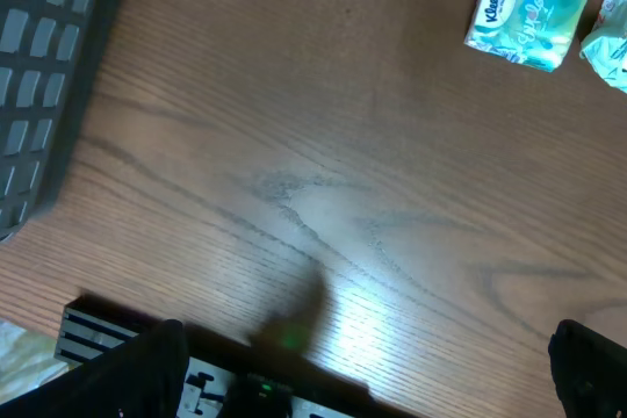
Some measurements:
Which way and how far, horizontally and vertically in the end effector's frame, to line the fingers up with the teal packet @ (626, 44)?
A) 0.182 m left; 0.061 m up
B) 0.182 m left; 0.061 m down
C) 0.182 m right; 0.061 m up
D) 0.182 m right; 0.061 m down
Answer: C) 0.182 m right; 0.061 m up
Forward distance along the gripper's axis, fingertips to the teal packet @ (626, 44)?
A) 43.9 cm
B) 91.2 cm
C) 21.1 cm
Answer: C) 21.1 cm
